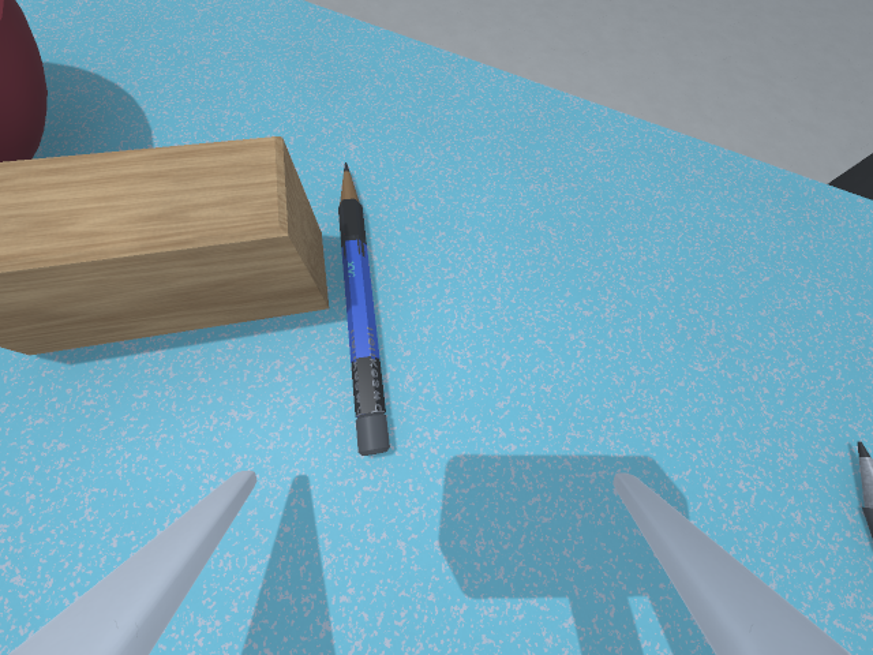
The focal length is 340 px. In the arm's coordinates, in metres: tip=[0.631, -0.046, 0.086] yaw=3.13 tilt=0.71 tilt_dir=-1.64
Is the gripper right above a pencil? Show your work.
Pencil: pixel (362, 325)
Spot straight below the gripper: (431, 475)
Offset right in the image: about -0.022 m
Offset up in the image: about 0.043 m
Image right, in the arm's axes = (cos(yaw), sin(yaw)) = (cos(3.13), sin(3.13)) = (-1.000, 0.012)
Image up, in the arm's axes = (-sin(yaw), cos(yaw)) = (-0.012, -1.000)
Move = offset right * image right + offset up * image up = -0.022 * (-1.000, 0.012) + 0.043 * (-0.012, -1.000) = (0.021, -0.043) m
Target = tip + move = (0.631, -0.046) + (0.021, -0.043) = (0.652, -0.089) m
Length of the move = sqrt(0.021^2 + (-0.043)^2) = 0.048 m
Lined up (within 0.02 m)? 0.048 >= 0.02, so no
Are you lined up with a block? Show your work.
Block: pixel (154, 243)
Spot straight below the gripper: (431, 475)
Offset right in the image: about -0.063 m
Offset up in the image: about 0.047 m
Image right, in the arm's axes = (cos(yaw), sin(yaw)) = (cos(3.13), sin(3.13)) = (-1.000, 0.012)
Image up, in the arm's axes = (-sin(yaw), cos(yaw)) = (-0.012, -1.000)
Move = offset right * image right + offset up * image up = -0.063 * (-1.000, 0.012) + 0.047 * (-0.012, -1.000) = (0.062, -0.048) m
Target = tip + move = (0.631, -0.046) + (0.062, -0.048) = (0.693, -0.094) m
Length of the move = sqrt(0.062^2 + (-0.048)^2) = 0.078 m
Lined up (within 0.02 m)? 0.078 >= 0.02, so no
